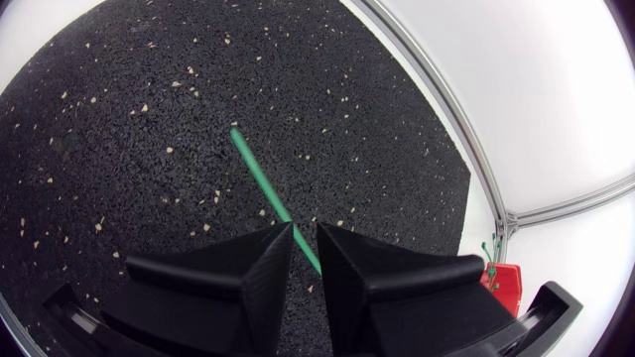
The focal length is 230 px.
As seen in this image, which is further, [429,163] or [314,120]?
[429,163]

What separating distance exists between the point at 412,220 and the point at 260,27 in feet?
0.936

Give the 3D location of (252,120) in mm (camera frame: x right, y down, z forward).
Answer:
(-45, -38, 176)

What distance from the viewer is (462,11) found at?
0.942ft

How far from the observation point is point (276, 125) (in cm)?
18.6

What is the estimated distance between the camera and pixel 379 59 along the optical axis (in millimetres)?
309

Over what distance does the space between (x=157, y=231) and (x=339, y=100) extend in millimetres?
210

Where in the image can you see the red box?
(501, 280)

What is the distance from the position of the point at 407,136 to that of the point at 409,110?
0.052 m

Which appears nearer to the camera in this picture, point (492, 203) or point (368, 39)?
point (368, 39)

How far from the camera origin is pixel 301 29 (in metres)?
0.236

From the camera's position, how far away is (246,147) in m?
0.167

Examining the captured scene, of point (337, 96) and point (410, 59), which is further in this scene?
point (410, 59)

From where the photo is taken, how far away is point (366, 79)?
0.895 ft

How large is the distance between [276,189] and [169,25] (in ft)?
0.611

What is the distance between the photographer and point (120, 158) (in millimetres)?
115

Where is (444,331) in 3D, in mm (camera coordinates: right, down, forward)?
(26, 31, 28)

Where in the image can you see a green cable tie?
(260, 178)

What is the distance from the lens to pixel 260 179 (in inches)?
6.55
